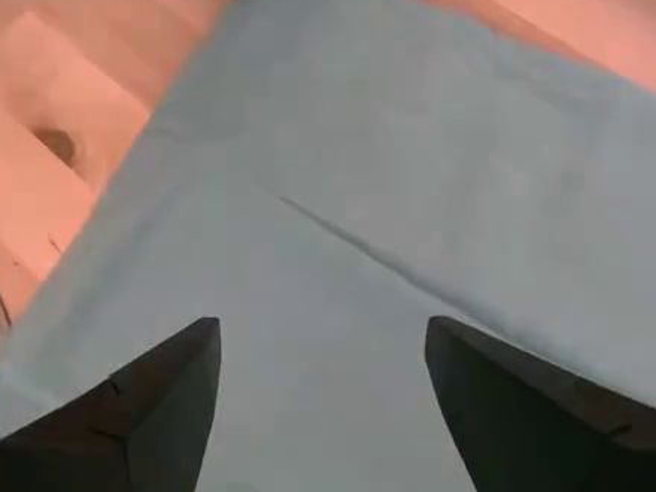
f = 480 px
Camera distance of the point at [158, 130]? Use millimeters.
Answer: 209 millimeters
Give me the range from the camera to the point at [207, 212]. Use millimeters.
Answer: 199 millimeters
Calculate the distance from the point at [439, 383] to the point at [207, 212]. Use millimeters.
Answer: 130 millimeters
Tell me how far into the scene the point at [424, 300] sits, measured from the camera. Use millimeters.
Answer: 189 millimeters
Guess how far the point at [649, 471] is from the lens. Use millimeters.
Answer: 55 millimeters
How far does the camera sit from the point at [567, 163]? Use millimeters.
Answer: 200 millimeters
